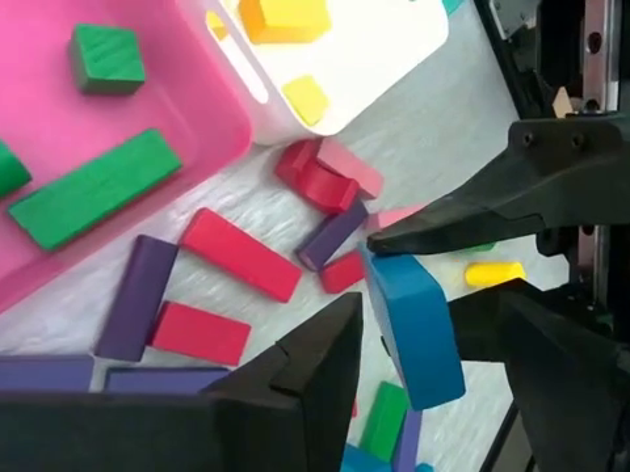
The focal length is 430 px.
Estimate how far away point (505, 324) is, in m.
0.098
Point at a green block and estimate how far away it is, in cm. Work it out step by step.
Pixel: (62, 210)
Endpoints: (83, 166), (109, 214)
Size in pixels = √((109 - 83)² + (214 - 166)²) = 55 px
Actual size ≈ 3.0 cm
Distance from the camera = focal length × actual size / size in pixels = 430 × 3.0 / 55 = 23.5 cm
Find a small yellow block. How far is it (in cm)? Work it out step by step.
Pixel: (306, 97)
Endpoints: (294, 80), (320, 117)
Size in pixels = √((320 - 294)² + (117 - 80)²) = 45 px
Actual size ≈ 3.4 cm
Distance from the camera = focal length × actual size / size in pixels = 430 × 3.4 / 45 = 32.5 cm
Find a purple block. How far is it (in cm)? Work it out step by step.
Pixel: (134, 310)
Endpoints: (116, 358), (160, 240)
Size in pixels = √((160 - 116)² + (358 - 240)²) = 126 px
Actual size ≈ 7.4 cm
Distance from the camera = focal length × actual size / size in pixels = 430 × 7.4 / 126 = 25.3 cm
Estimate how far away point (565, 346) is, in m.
0.073
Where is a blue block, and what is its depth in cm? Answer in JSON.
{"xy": [406, 293], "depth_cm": 10.2}
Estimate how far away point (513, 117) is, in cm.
59.6
